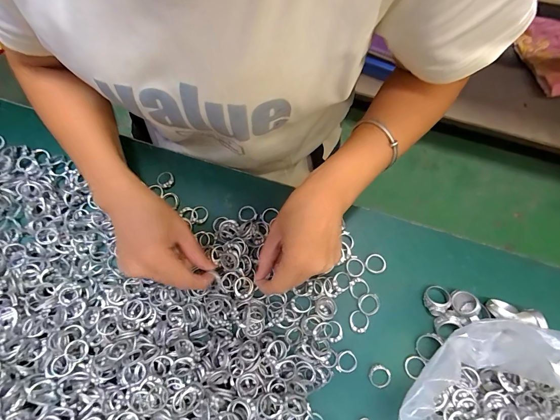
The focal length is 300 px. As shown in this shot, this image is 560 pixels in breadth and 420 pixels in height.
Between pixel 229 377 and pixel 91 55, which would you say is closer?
pixel 91 55

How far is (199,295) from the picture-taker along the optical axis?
0.324 meters

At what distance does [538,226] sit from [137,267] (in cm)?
125.4

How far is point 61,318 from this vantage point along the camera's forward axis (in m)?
0.324

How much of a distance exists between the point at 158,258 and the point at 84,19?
0.184 m

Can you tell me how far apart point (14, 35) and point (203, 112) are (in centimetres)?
19.9

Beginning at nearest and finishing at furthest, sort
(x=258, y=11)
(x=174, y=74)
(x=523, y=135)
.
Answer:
(x=258, y=11) → (x=174, y=74) → (x=523, y=135)

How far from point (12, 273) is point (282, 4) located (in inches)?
15.68

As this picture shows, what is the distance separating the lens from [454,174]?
1.098 m

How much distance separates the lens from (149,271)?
10.39 inches

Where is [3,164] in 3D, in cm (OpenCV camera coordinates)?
(-35.6, -5.9, 39.1)

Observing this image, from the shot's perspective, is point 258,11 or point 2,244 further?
point 2,244

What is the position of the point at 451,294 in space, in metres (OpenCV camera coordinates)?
(0.177, 0.088, 0.314)

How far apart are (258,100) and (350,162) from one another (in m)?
0.109

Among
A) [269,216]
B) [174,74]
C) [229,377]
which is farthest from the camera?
[269,216]

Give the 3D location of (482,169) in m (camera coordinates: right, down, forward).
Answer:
(0.715, -0.142, 1.074)

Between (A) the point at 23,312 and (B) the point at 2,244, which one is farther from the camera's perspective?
(B) the point at 2,244

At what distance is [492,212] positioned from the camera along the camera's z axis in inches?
41.82

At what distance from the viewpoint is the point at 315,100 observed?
257mm

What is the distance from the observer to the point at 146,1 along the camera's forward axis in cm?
19.2

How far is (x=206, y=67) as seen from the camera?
21.4cm

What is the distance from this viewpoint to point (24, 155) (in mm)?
395

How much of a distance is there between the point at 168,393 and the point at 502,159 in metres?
1.212
